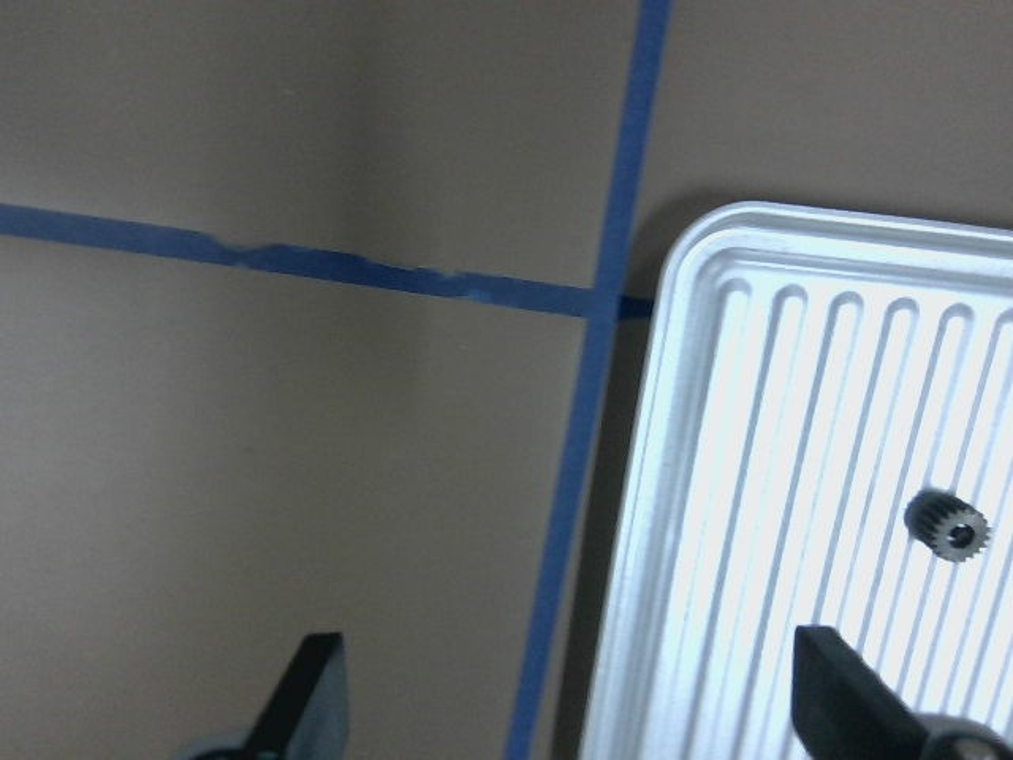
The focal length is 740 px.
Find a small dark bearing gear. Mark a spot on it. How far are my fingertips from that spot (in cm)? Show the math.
Where the fingertips would meet: pixel (563, 645), depth ≈ 16.0 cm
Small dark bearing gear: pixel (940, 521), depth ≈ 26.0 cm
Forward = object depth − fingertip depth = 26.0 − 16.0 = 10.0 cm
Right of the fingertips ≈ 14.1 cm
Down from the fingertips ≈ -0.8 cm
Total distance = √(forward² + right² + down²) = √(10.0² + 14.1² + (-0.8)²) = 17.3 cm
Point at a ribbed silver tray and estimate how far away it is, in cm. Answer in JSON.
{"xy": [828, 379], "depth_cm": 25.9}
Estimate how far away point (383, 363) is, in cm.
25.5
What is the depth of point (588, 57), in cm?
23.6
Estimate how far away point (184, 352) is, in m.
0.25
